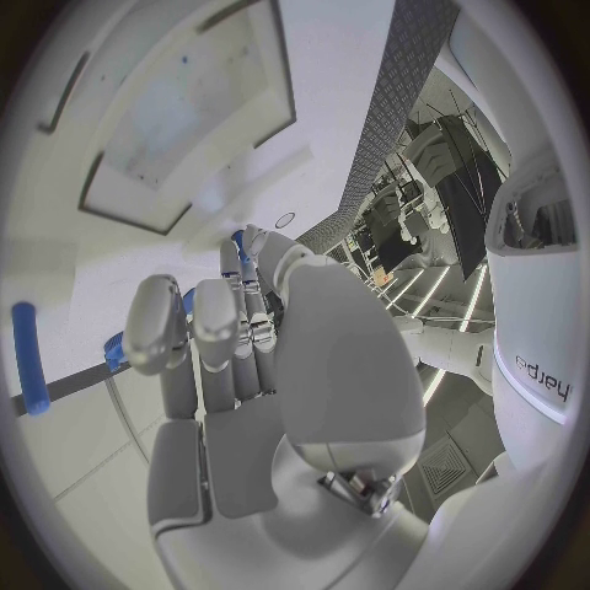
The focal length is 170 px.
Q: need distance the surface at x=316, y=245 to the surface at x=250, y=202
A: Roughly 32.6 cm in a straight line.
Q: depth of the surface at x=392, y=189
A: Approximately 163.1 cm.
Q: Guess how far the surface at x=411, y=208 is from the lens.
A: Estimated at 199.7 cm.
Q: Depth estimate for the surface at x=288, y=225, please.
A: Approximately 18.9 cm.
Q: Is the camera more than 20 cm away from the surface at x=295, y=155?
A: no
